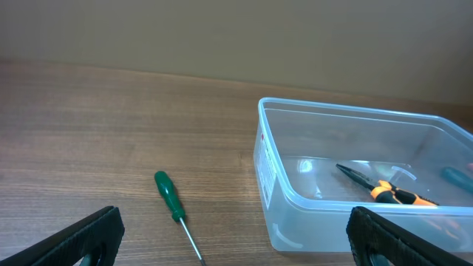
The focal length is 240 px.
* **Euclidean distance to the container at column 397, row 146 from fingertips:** 0.41 m
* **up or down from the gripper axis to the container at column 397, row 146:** down
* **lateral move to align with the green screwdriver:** 0.09 m to the left
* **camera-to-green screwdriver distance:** 0.29 m
